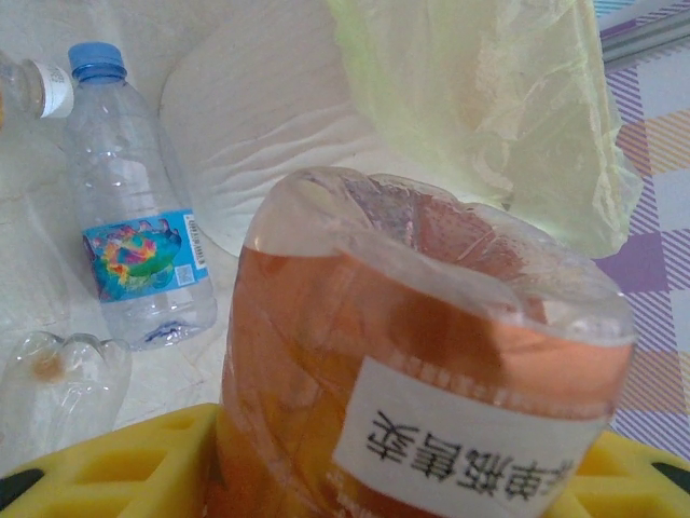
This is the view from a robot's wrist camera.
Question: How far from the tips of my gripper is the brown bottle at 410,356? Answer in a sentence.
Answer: The brown bottle at 410,356 is located 5 centimetres from the end effector's fingertips.

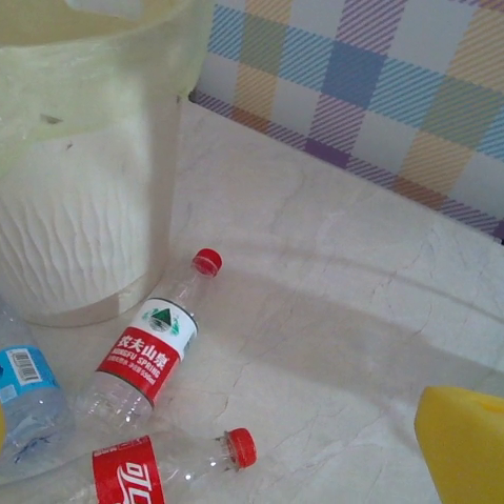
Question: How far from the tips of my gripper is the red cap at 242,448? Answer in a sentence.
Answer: The red cap at 242,448 is located 27 centimetres from the end effector's fingertips.

